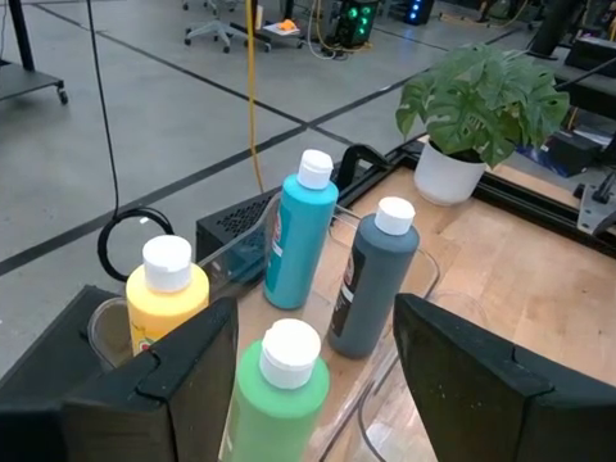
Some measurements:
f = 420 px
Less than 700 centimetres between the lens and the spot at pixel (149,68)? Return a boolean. True
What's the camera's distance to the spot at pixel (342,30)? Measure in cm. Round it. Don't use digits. Four hundred seventy-six centimetres
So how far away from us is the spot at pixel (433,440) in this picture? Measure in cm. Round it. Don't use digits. Nine centimetres
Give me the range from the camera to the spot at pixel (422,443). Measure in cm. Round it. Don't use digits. Thirty-five centimetres
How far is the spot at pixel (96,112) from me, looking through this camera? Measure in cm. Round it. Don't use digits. Two hundred fifty-eight centimetres
